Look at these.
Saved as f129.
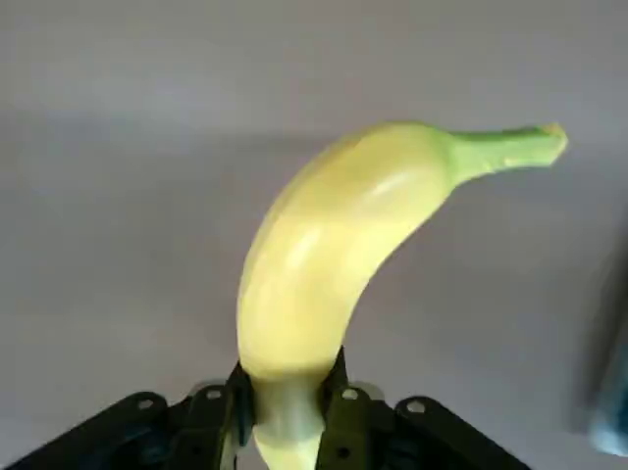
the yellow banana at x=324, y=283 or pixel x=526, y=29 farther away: pixel x=526, y=29
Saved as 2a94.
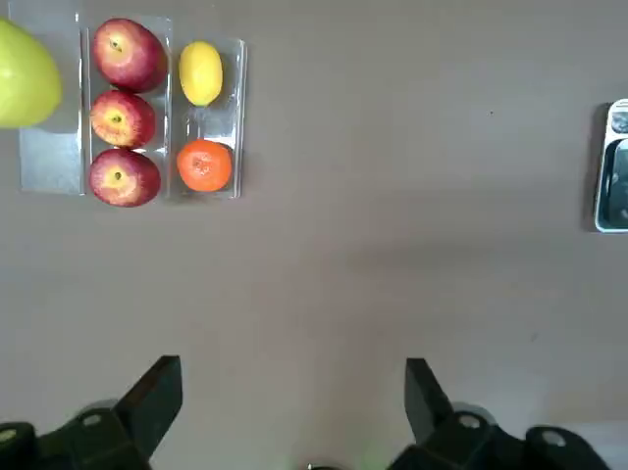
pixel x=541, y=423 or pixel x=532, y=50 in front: pixel x=532, y=50
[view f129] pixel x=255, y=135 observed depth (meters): 0.255
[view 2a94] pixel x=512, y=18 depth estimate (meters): 0.558
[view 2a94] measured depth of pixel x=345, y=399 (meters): 0.685
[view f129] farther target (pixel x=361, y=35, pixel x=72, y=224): pixel x=72, y=224
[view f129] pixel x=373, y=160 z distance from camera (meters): 0.105
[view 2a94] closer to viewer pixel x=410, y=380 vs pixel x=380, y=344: pixel x=410, y=380
